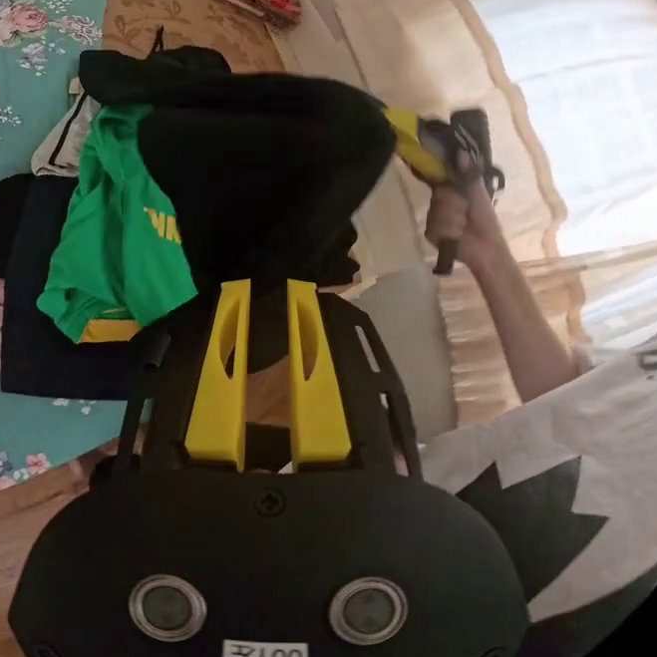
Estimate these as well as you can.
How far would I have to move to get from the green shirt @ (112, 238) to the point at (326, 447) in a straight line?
0.383 metres
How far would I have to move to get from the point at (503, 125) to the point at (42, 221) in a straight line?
1.314 metres
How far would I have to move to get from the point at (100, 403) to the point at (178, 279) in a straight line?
0.223 metres
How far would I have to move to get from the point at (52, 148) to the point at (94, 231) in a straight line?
0.178 metres
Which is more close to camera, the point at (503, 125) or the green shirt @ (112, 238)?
the green shirt @ (112, 238)
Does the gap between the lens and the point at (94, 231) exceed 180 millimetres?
yes
